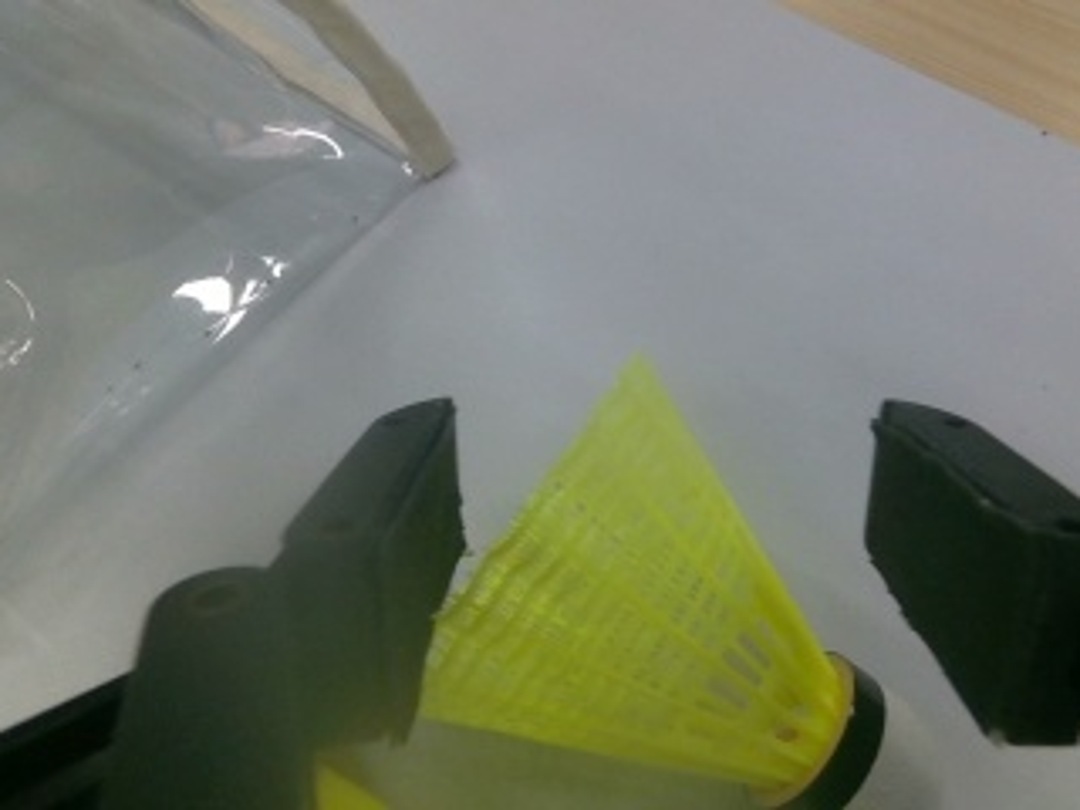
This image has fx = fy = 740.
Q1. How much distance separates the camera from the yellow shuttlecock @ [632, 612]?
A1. 13.3 cm.

